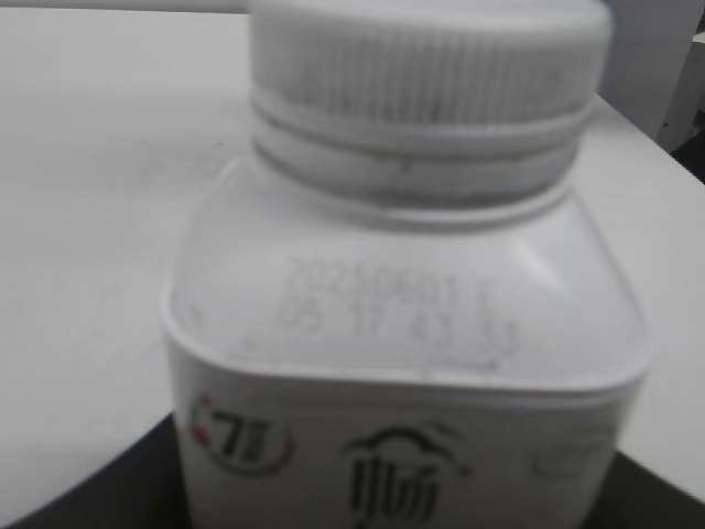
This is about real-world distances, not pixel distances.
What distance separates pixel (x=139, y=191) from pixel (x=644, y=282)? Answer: 23.1 cm
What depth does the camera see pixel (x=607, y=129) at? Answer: 36.5 cm
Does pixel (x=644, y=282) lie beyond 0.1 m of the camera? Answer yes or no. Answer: yes
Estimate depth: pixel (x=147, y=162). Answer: 29.2 cm
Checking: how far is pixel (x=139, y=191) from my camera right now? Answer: 26.5 cm
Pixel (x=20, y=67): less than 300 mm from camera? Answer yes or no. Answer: no
